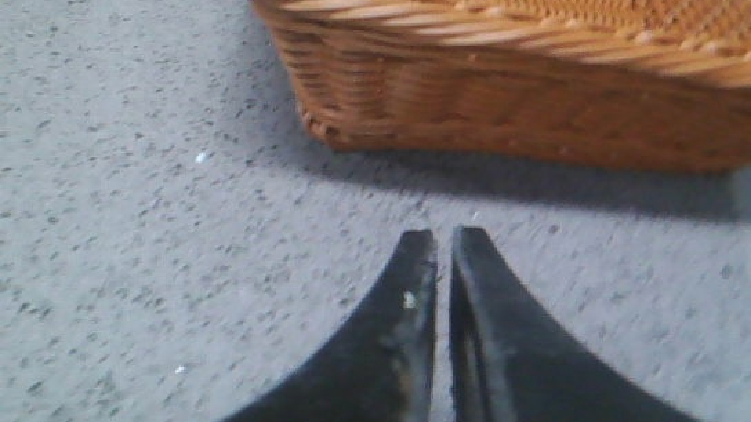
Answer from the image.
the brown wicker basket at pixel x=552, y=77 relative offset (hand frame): 0.033 m right, 0.015 m up, 0.085 m forward.
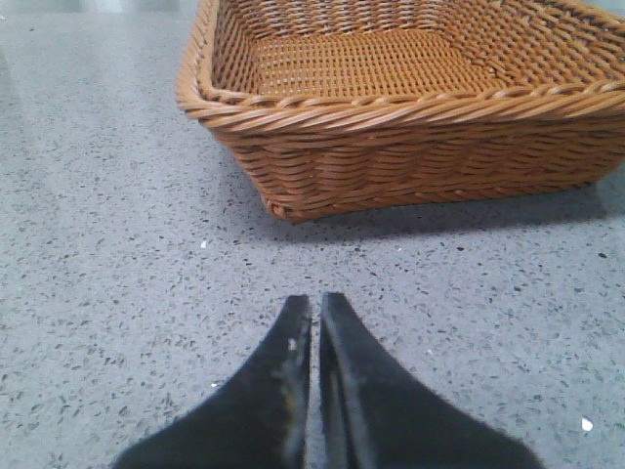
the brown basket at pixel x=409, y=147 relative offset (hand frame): 0.039 m right, 0.031 m up, 0.084 m forward.
